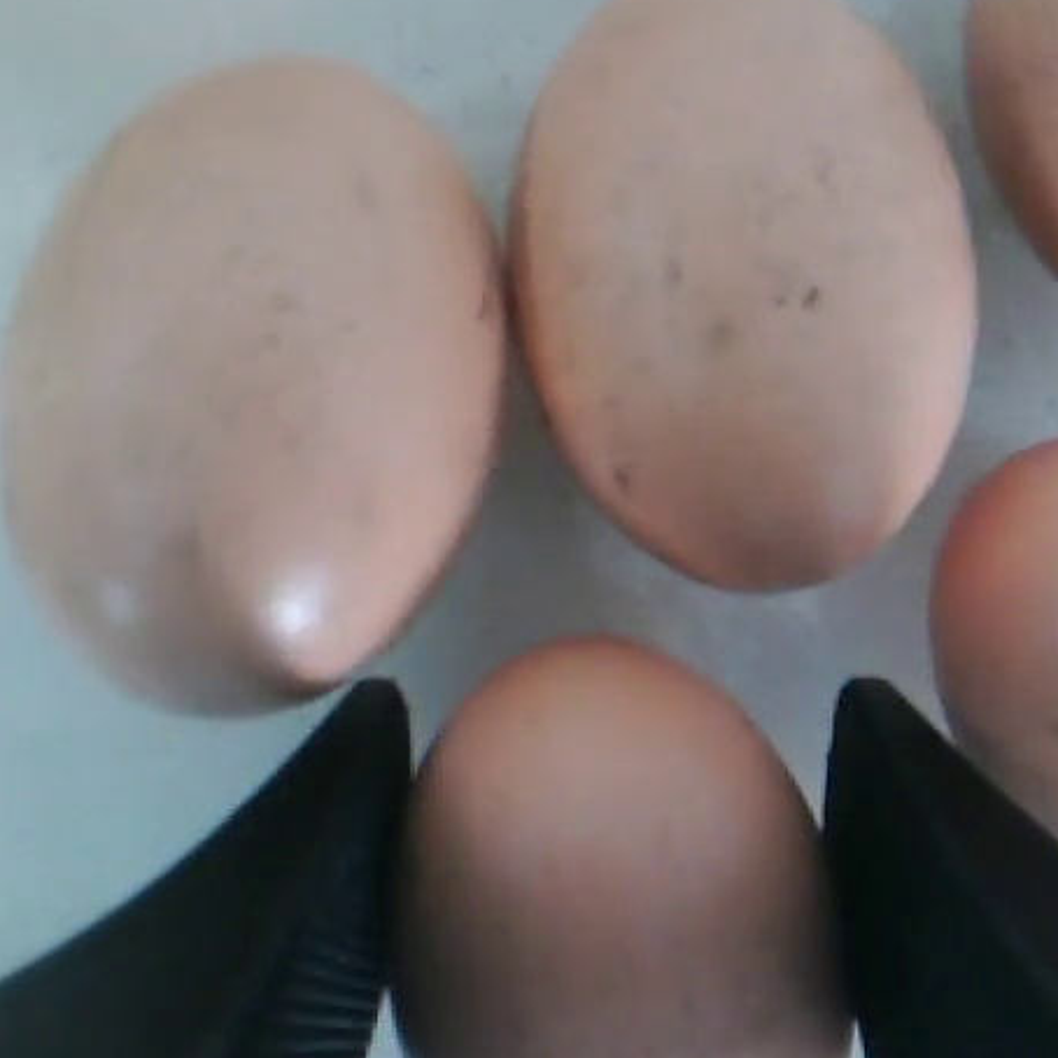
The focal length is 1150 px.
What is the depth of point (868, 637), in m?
0.136
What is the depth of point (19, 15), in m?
0.121
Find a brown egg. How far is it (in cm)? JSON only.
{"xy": [250, 383], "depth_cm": 7.8}
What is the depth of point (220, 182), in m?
0.081
